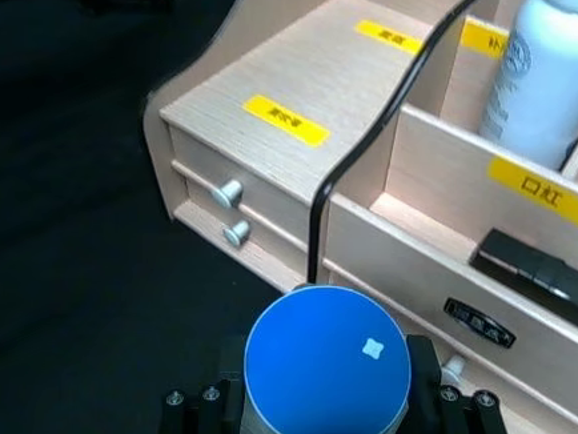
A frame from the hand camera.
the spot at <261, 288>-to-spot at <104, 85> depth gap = 0.123 m
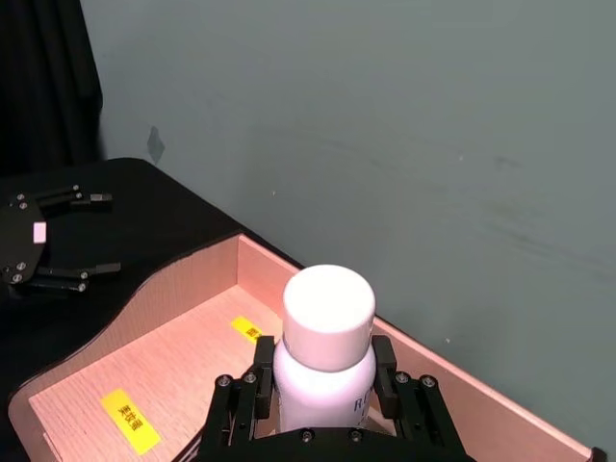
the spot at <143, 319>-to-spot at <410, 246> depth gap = 0.131 m
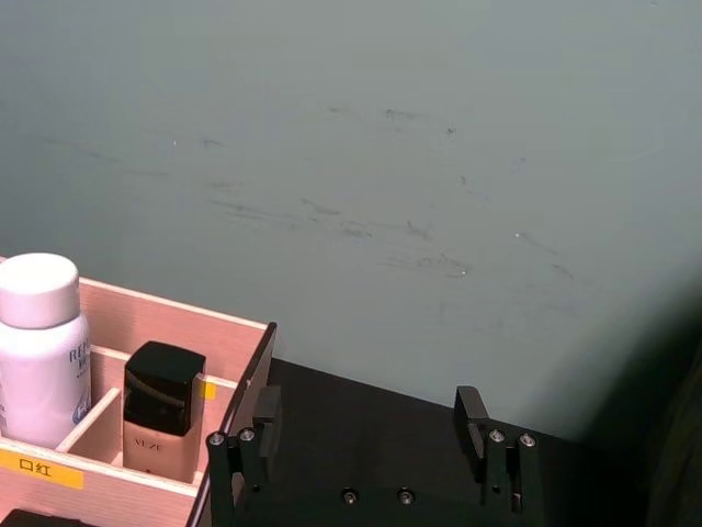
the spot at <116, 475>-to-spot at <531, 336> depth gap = 0.240 m
